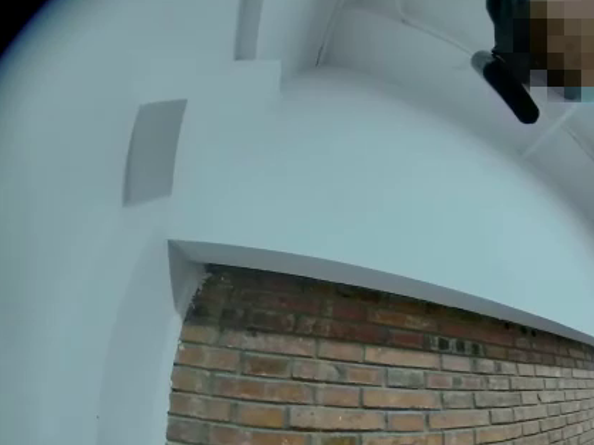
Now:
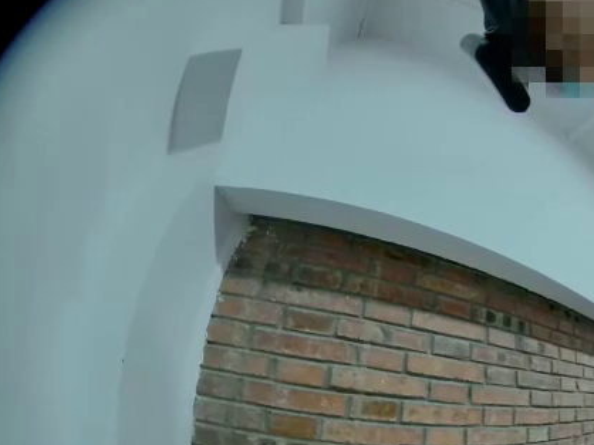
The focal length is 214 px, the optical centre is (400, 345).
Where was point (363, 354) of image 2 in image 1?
[318, 393]
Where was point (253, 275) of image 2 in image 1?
[210, 322]
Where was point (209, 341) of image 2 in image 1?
[174, 389]
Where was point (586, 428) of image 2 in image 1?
[553, 437]
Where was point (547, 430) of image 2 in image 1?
[511, 444]
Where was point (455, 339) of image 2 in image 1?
[409, 369]
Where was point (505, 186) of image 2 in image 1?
[451, 216]
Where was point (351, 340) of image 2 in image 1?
[307, 380]
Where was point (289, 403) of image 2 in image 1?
[252, 444]
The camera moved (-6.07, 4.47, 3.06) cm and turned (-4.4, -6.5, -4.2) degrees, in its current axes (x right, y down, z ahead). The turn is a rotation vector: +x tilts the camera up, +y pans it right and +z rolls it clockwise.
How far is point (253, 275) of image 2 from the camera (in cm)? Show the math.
Match in image 1: (210, 322)
Lens distortion: too large to triangulate
Depth ≈ 44.3 cm
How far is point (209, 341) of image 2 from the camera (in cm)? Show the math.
Match in image 1: (174, 389)
Lens distortion: too large to triangulate
Depth ≈ 39.1 cm
